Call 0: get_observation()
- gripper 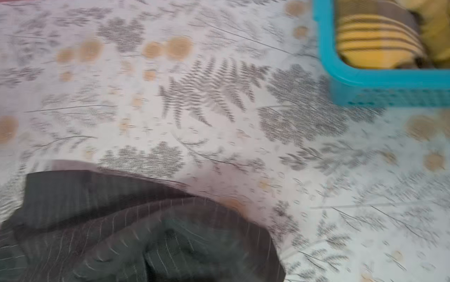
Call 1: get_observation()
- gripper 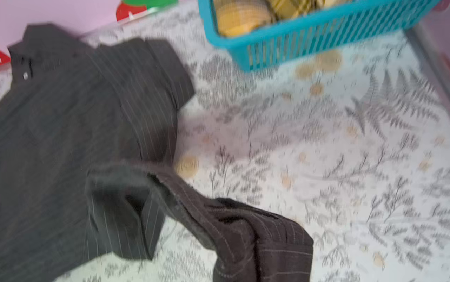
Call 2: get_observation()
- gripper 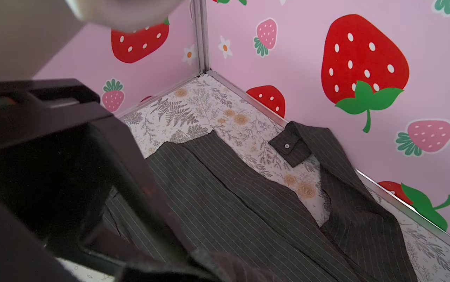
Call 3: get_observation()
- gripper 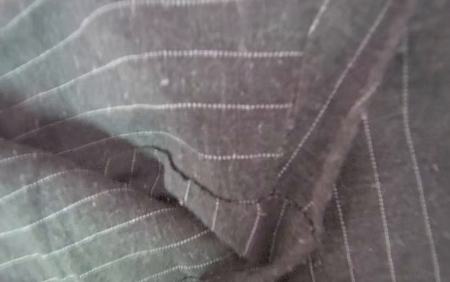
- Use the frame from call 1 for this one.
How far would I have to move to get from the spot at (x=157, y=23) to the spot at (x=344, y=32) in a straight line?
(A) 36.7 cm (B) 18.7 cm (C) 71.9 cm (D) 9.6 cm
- A
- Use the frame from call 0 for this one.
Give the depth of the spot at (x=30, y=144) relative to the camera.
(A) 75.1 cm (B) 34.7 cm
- B
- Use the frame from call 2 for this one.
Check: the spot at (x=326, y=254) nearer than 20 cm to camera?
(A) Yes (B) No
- B
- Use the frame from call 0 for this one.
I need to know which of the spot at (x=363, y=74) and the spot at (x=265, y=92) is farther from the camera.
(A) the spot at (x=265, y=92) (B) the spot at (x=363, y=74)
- A
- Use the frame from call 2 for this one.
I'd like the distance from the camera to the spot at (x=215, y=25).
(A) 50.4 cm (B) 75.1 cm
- B
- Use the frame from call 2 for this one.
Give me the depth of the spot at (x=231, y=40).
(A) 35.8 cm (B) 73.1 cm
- B
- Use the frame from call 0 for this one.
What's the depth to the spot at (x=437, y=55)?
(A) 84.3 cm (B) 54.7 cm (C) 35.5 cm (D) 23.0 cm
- D
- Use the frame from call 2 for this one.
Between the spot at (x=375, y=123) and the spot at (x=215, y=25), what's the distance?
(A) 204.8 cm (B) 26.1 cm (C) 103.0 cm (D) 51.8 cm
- D
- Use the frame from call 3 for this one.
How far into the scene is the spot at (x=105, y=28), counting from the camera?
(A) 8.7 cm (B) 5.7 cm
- A
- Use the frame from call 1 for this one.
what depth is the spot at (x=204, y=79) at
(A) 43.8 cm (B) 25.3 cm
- A
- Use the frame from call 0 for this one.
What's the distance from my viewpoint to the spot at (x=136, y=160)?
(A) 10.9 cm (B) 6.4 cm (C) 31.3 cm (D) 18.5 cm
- C
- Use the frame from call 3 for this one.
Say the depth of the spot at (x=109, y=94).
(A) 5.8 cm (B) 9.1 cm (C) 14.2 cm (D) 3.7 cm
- B
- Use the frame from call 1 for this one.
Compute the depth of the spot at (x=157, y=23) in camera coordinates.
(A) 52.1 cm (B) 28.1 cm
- A
